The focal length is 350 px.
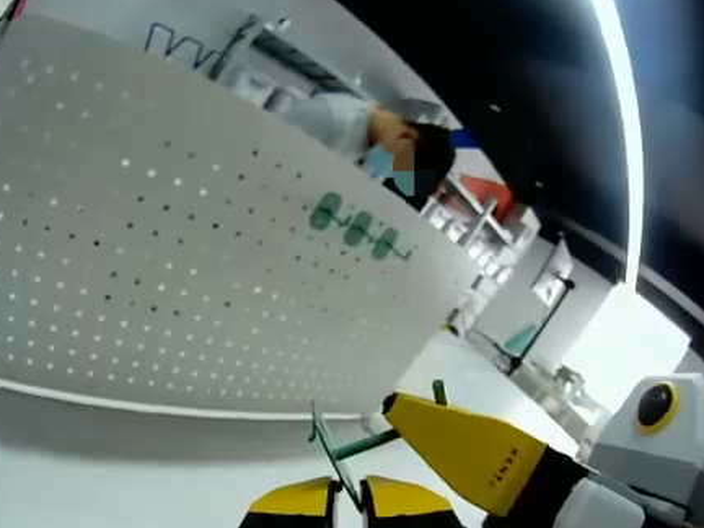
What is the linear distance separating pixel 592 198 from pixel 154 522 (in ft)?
14.74

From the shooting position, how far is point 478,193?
426.5cm

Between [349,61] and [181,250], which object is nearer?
[181,250]

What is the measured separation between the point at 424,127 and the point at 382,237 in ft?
2.52

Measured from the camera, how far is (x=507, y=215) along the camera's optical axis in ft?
15.40

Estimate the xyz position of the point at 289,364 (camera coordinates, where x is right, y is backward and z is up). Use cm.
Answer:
(-8.5, -44.8, -13.4)

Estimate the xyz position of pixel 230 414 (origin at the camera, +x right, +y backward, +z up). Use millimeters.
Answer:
(-173, -435, -209)

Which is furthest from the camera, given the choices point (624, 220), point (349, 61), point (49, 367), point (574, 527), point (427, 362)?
point (624, 220)

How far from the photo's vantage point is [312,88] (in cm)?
257.1

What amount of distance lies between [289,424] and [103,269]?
36.9 cm

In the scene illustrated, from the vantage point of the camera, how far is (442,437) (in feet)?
0.28

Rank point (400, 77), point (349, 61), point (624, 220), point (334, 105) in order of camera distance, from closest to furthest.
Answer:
point (334, 105) → point (349, 61) → point (400, 77) → point (624, 220)

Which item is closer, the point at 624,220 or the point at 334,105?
the point at 334,105

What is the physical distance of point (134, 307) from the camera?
0.960 feet

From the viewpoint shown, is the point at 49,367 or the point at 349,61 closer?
the point at 49,367

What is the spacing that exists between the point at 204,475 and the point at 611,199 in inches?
169.01

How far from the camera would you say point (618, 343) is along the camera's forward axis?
4045mm

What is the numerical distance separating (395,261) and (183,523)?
407 millimetres

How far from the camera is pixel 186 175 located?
0.884 ft

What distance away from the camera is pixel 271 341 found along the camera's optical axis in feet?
1.35

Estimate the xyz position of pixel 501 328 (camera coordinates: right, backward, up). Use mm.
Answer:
(2341, -5003, -947)

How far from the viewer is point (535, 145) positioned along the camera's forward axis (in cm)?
321.2

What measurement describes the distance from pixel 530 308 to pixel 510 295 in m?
0.39
